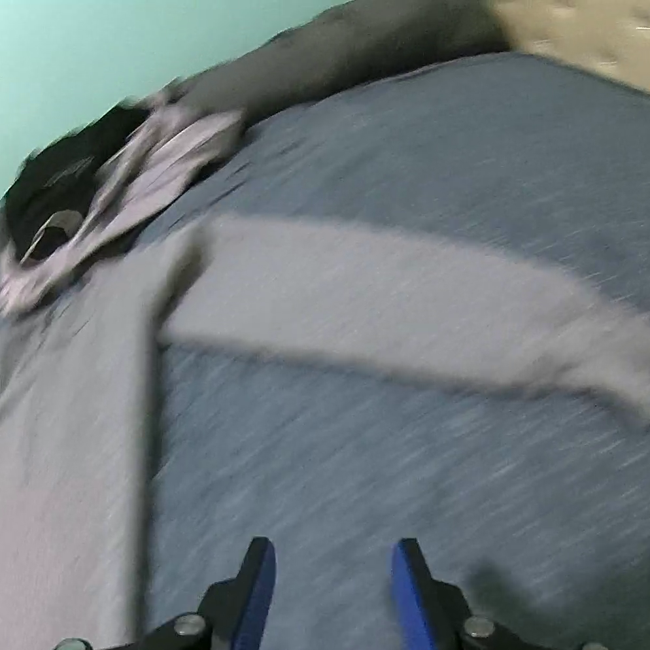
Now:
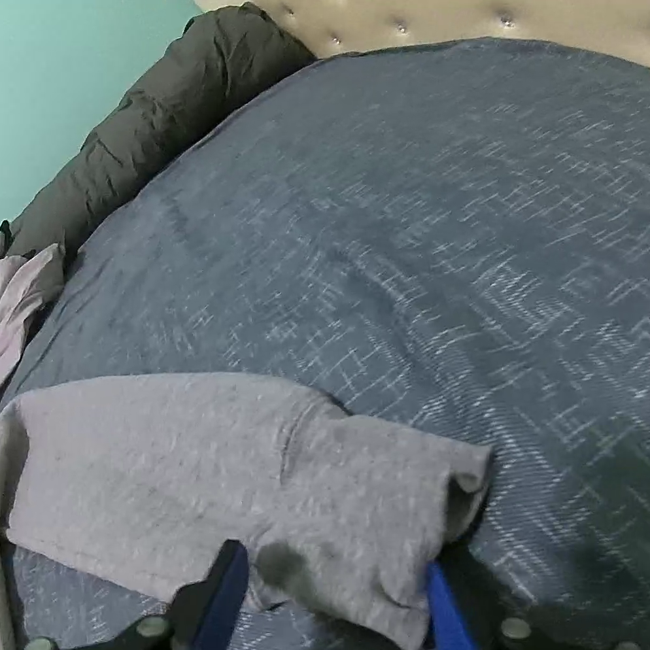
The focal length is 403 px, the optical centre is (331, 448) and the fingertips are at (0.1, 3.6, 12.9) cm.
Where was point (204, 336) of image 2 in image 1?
[455, 226]
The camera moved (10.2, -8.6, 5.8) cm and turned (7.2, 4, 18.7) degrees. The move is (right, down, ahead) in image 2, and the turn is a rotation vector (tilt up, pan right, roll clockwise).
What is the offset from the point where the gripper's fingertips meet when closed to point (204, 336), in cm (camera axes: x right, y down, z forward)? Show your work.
Match in image 1: (455, 226)
Lens distortion: too large to triangulate
Depth ≈ 23.9 cm
Right of the camera ≈ -8.0 cm
Down from the camera ≈ -7.1 cm
From the fingertips = (right, down, depth) − fingertips = (-8.0, -7.1, 23.9) − (0.1, 3.6, 12.9) = (-8.1, -10.7, 11.0) cm
Would closing now pinch that exact spot? no
